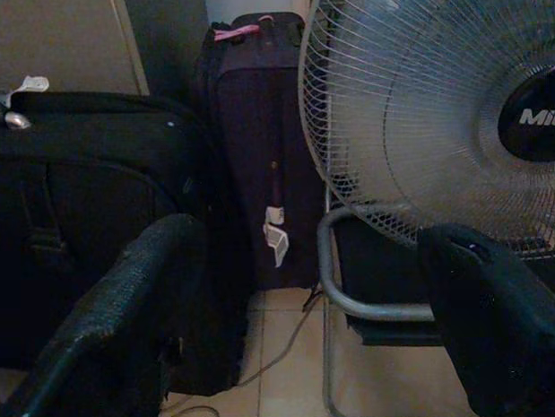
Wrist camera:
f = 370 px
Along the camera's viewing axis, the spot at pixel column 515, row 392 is 6.3 cm out.
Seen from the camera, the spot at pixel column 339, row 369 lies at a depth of 82.3 cm.
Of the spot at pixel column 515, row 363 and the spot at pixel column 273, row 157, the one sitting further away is the spot at pixel column 273, row 157.
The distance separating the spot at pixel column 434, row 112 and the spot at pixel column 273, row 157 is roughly 34.8 cm.
